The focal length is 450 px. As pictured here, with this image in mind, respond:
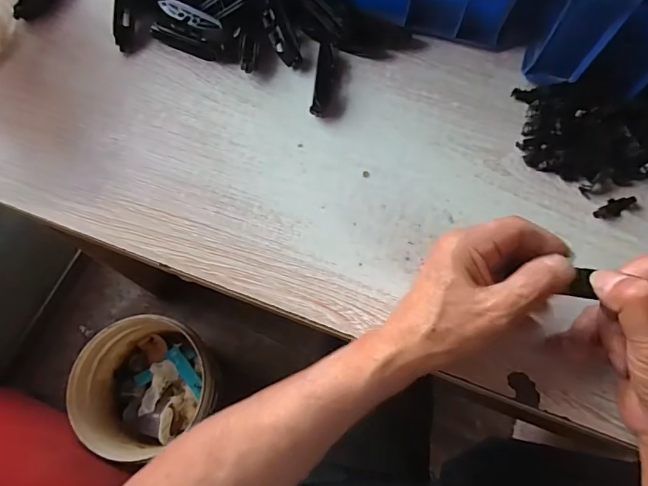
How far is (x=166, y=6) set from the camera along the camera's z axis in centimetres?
42.0

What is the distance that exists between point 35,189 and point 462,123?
391 millimetres

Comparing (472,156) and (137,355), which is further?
(137,355)

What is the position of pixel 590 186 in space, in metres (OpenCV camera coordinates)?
(0.225, -0.048, 0.392)

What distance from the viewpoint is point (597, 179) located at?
1.283 feet

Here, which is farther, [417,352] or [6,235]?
[6,235]

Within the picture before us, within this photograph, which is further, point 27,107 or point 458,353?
point 27,107

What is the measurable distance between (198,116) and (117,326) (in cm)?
59.0

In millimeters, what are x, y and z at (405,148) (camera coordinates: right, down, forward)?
(73, -85, 409)

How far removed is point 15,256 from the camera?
117.3cm

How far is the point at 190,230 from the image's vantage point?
38.1cm

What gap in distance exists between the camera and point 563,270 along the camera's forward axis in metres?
0.29

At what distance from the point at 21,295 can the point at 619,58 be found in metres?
1.41

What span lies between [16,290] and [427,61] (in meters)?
1.25

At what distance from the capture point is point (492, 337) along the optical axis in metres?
0.28

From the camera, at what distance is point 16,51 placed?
1.468 ft

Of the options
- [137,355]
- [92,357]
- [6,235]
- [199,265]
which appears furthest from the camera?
[6,235]

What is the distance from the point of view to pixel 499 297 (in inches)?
10.94

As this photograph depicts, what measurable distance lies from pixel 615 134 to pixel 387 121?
0.19 metres

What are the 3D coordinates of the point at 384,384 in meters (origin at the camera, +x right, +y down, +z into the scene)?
(0.039, 0.092, 0.292)

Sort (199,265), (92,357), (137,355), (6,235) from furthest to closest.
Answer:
(6,235) > (137,355) > (92,357) > (199,265)

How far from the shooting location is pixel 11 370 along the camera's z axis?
0.97 meters

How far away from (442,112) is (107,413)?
0.90m
